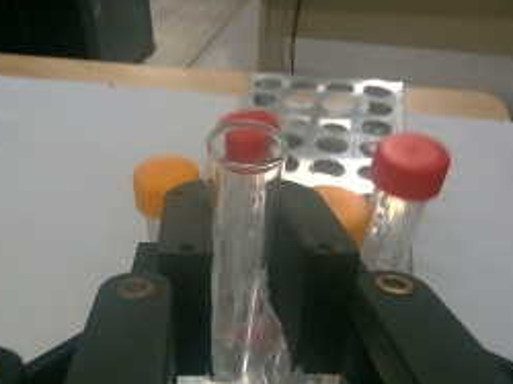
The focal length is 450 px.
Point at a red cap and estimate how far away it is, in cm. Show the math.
Pixel: (411, 157)
Opposite edges: (376, 154), (444, 177)
Size in pixels = sqrt((444 - 376)^2 + (177 - 154)^2) = 72 px
Real size: about 2.0 cm
Depth = focal length * real size / size in pixels = 450 * 2.0 / 72 = 12.5 cm
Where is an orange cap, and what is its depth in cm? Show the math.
Pixel: (163, 171)
Opposite edges: (137, 204), (182, 157)
Size in pixels = sqrt((182 - 137)^2 + (204 - 157)^2) = 65 px
Real size: about 2.1 cm
Depth = focal length * real size / size in pixels = 450 * 2.1 / 65 = 14.5 cm
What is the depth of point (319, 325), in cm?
8.2
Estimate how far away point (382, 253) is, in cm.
15.0
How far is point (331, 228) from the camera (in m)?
0.085
